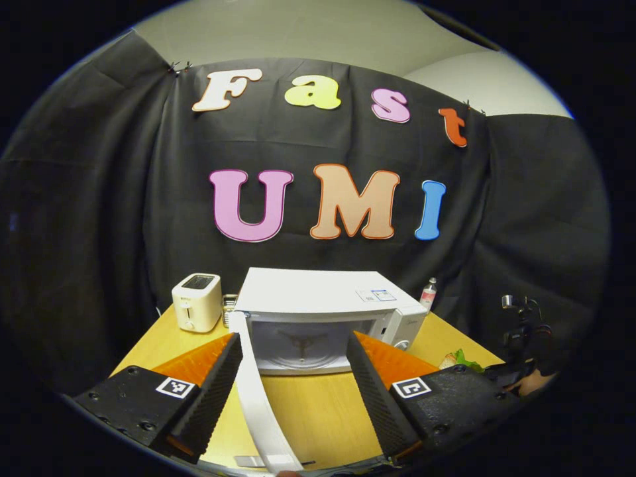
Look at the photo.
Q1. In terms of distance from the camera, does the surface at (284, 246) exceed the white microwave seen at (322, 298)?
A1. yes

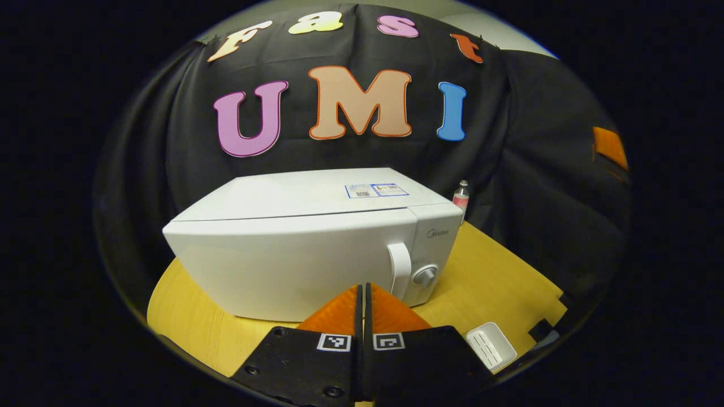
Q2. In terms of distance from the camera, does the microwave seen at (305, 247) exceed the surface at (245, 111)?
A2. no

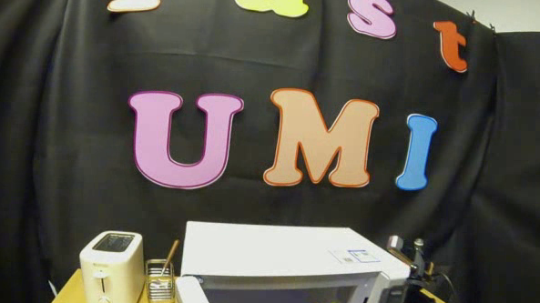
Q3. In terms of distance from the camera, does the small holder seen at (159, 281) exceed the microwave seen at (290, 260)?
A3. yes

